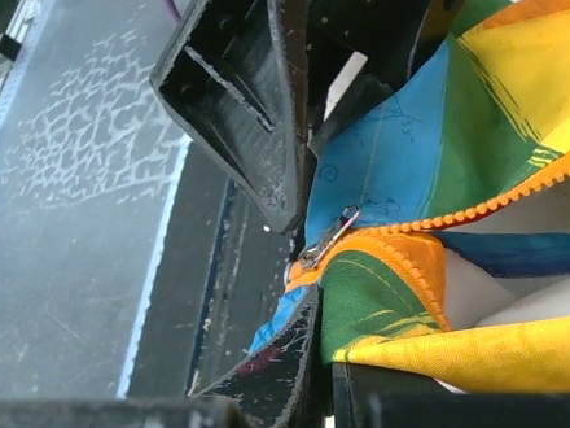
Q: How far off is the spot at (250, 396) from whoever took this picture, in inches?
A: About 3.1 inches.
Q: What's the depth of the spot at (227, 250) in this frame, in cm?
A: It's about 37.5 centimeters away.
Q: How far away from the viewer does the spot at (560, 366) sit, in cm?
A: Somewhere near 8.1 centimeters.
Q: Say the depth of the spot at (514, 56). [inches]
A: The depth is 9.2 inches.
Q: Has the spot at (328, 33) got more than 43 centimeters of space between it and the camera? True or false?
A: False.
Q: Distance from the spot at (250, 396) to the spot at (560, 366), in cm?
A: Straight line: 4.7 centimeters.
